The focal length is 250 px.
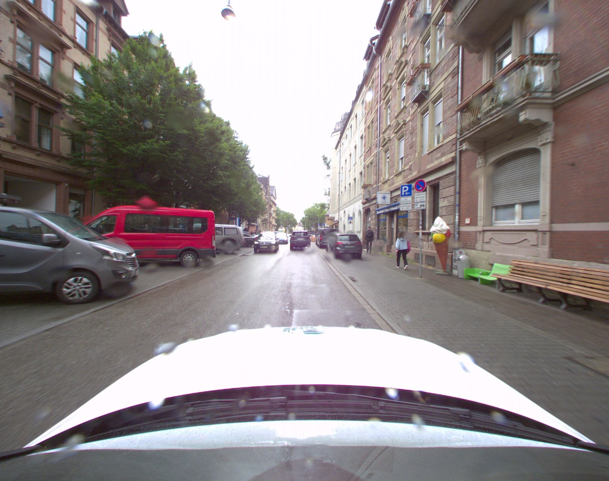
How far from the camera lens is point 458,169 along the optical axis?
9.19 meters

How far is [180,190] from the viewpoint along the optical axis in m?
19.3

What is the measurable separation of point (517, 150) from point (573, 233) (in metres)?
2.66

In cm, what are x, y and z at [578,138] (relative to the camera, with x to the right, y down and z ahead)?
(567, -210, 526)

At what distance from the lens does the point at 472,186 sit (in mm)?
8483

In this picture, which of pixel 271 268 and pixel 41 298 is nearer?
pixel 41 298

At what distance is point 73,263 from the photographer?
5.15 m

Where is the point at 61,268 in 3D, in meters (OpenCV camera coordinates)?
(-4.94, 0.57, 5.07)

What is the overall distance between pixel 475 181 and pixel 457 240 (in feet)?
6.92

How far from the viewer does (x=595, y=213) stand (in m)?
5.00

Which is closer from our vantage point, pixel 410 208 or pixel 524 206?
pixel 524 206

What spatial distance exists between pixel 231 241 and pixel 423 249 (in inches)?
461

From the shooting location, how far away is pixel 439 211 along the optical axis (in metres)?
10.3

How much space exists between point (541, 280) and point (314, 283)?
5.28 metres

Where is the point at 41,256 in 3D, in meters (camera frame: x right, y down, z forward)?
(-5.25, 0.31, 4.96)

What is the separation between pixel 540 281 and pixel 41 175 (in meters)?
21.3

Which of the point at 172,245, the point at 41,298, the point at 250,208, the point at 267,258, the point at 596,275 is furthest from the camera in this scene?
the point at 250,208

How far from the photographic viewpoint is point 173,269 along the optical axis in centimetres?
992

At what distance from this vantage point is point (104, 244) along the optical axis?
220 inches

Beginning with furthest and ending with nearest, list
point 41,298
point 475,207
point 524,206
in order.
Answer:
point 475,207
point 524,206
point 41,298

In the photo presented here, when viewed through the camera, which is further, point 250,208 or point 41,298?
point 250,208

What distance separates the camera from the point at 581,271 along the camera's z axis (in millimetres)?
4978

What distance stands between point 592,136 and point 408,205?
4.38 m
